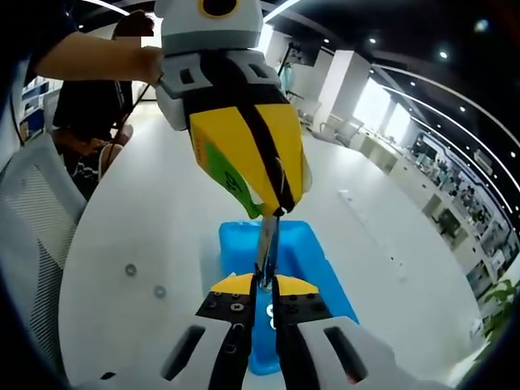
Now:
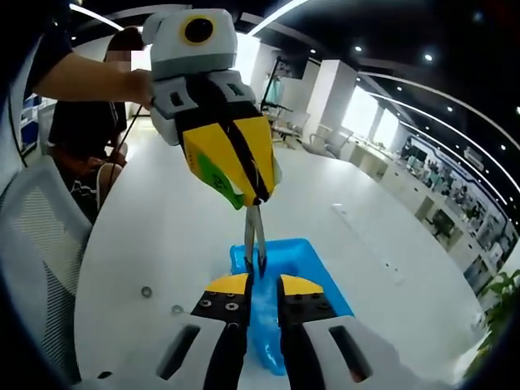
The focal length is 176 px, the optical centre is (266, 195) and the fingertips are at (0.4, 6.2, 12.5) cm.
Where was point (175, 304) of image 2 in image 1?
[160, 285]
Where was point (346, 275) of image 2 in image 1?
[349, 267]
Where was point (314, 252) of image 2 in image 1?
[315, 238]
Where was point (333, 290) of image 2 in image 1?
[333, 282]
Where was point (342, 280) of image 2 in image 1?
[344, 270]
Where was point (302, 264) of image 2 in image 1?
[301, 249]
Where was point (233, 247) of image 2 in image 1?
[223, 225]
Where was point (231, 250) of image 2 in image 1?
[221, 228]
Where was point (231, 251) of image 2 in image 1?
[218, 228]
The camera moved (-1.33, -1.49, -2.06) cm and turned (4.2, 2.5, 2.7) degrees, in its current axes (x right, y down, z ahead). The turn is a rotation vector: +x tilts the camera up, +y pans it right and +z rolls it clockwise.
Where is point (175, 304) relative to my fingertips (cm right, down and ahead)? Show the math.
Same point in image 1: (160, 285)
Lens distortion: too large to triangulate
Estimated depth ~ 16.6 cm
Right of the camera ~ -11.2 cm
Down from the camera ~ 13.4 cm
Offset = (right, down, depth) - fingertips = (-11.2, 13.4, 16.6) - (0.4, 6.2, 12.5) = (-11.6, 7.2, 4.1) cm
If I closed now, would that point be between the fingertips? no
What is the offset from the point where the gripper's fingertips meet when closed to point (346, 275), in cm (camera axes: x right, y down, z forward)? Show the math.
Same point in image 1: (349, 267)
Lens distortion: too large to triangulate
Estimated depth ~ 27.9 cm
Right of the camera ~ 15.0 cm
Down from the camera ~ 15.0 cm
Offset = (right, down, depth) - fingertips = (15.0, 15.0, 27.9) - (0.4, 6.2, 12.5) = (14.6, 8.8, 15.4) cm
If I closed now, would that point be between the fingertips? no
